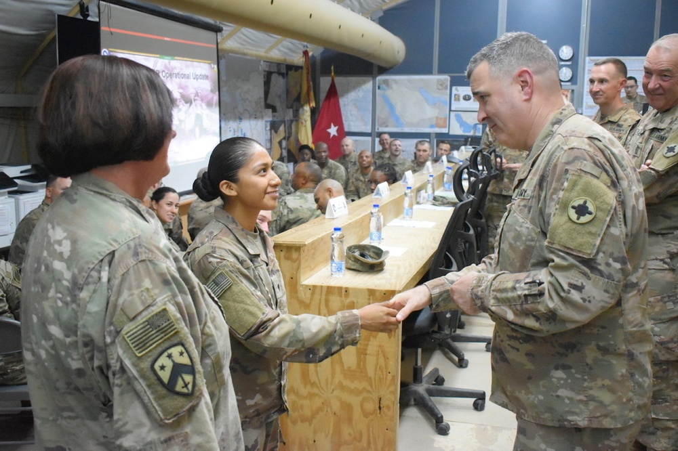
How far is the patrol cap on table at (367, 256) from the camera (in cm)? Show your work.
Edge pixels: (345, 253), (388, 256)
Actual span ≈ 20.4 cm
Span in the image = √((388 − 345)² + (256 − 253)²) = 43 px
Focal length ≈ 610 px
Depth = focal length × actual span ÷ span in the image = 610 × 20.4 ÷ 43 = 289.4 cm
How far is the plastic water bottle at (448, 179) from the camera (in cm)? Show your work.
Edge pixels: (449, 165), (447, 191)
Actual span ≈ 27.3 cm
Span in the image = √((449 − 447)² + (191 − 165)²) = 26 px
Depth = focal length × actual span ÷ span in the image = 610 × 27.3 ÷ 26 = 640.5 cm
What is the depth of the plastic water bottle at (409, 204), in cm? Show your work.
Edge pixels: (409, 185), (408, 219)
Actual span ≈ 25.4 cm
Span in the image = √((409 − 408)² + (219 − 185)²) = 34 px
Depth = focal length × actual span ÷ span in the image = 610 × 25.4 ÷ 34 = 455.7 cm
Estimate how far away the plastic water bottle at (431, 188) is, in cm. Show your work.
Edge pixels: (430, 173), (430, 203)
Actual span ≈ 26.6 cm
Span in the image = 203 − 173 = 30 px
Depth = focal length × actual span ÷ span in the image = 610 × 26.6 ÷ 30 = 540.9 cm
